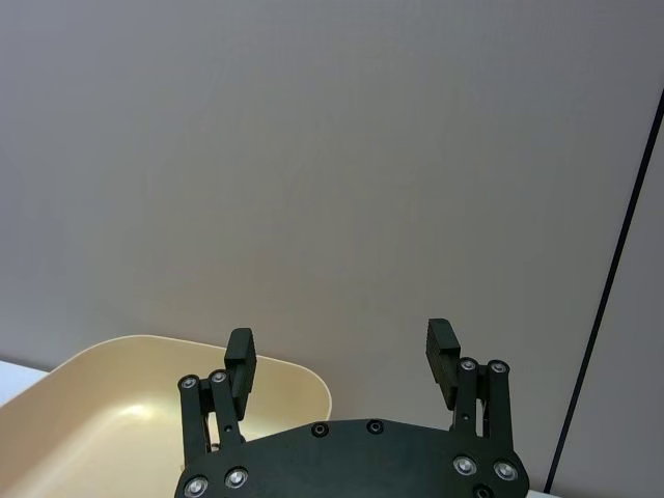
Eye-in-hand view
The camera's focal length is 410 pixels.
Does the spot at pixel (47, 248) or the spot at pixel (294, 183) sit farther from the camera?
the spot at pixel (47, 248)
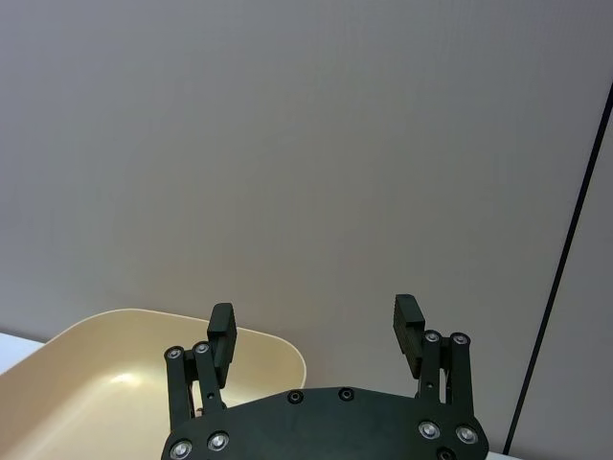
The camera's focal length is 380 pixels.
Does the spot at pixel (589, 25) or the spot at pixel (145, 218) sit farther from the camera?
the spot at pixel (145, 218)
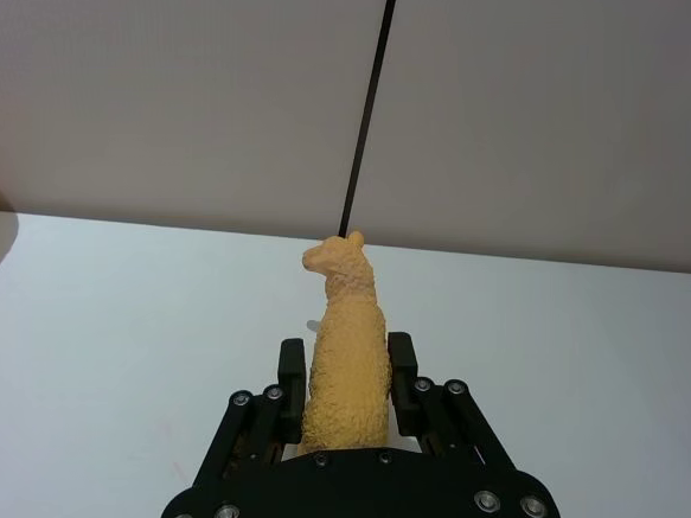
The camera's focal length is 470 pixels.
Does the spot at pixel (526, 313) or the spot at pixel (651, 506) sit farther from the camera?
the spot at pixel (526, 313)
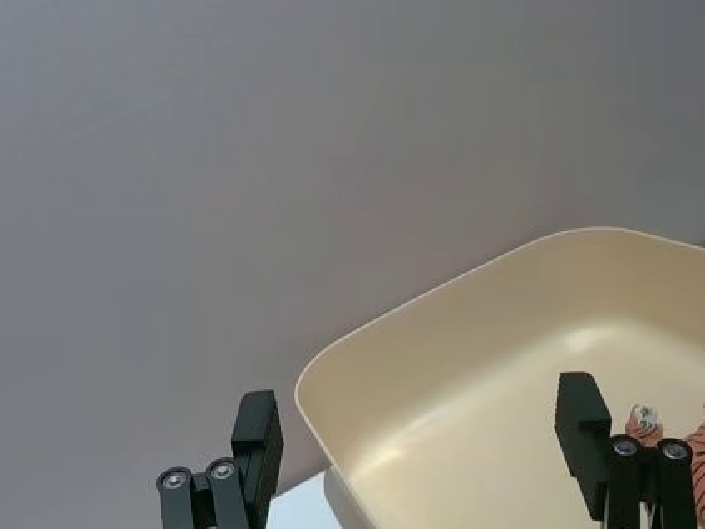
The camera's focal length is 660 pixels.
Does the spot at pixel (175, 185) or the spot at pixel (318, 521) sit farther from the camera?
the spot at pixel (318, 521)
